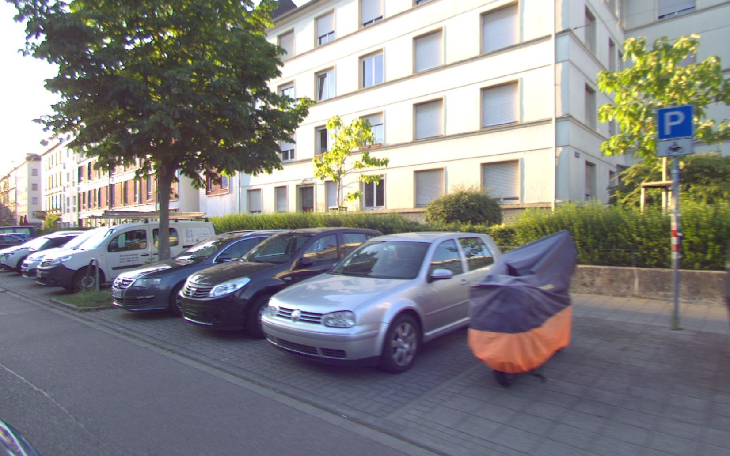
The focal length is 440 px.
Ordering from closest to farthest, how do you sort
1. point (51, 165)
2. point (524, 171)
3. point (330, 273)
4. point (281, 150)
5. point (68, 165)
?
point (330, 273), point (281, 150), point (524, 171), point (68, 165), point (51, 165)

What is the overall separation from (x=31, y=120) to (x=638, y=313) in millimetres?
12768

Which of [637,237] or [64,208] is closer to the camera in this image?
[637,237]

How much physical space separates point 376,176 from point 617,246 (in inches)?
452

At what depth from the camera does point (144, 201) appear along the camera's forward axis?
42747 mm

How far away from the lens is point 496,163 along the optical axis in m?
17.7

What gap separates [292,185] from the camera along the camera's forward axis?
26052mm

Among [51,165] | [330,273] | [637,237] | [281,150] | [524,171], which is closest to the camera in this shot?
[330,273]

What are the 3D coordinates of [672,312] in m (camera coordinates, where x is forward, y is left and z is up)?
(7.14, -5.00, -1.34)

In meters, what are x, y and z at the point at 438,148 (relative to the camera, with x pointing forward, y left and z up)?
(19.32, -3.25, 3.42)

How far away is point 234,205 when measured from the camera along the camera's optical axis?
98.9ft

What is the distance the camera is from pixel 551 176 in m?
16.1

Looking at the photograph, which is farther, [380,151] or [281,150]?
[380,151]

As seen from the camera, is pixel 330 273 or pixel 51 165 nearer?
pixel 330 273

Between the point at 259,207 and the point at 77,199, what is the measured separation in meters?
46.4

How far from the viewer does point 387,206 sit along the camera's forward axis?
25.6m

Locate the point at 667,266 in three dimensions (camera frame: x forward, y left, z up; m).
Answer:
(8.16, -5.63, -0.70)

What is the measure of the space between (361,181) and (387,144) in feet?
9.41

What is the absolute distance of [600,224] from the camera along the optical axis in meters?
8.87

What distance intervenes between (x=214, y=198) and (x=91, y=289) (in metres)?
21.7

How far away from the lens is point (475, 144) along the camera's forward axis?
18129 mm

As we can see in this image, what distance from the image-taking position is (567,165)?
1574 centimetres

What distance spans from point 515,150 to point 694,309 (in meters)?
10.6
